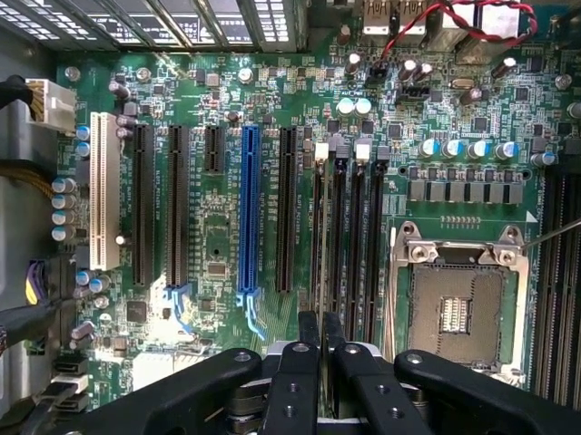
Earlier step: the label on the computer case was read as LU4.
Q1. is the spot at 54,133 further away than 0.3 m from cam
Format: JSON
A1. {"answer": false}

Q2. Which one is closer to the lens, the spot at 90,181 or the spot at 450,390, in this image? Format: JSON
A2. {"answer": "spot at 450,390"}

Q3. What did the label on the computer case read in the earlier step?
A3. LU4

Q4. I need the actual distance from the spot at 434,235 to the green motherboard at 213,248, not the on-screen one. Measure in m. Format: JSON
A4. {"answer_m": 0.123}

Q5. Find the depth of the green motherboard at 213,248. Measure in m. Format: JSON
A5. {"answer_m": 0.203}

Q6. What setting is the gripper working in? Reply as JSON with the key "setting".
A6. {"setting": "inside an open computer case, over a motherboard"}

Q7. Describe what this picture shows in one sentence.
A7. A black gripper reaches over a green computer motherboard with several expansion slots, memory slots and a metal-framed processor socket.

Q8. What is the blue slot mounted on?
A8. The green circuit board

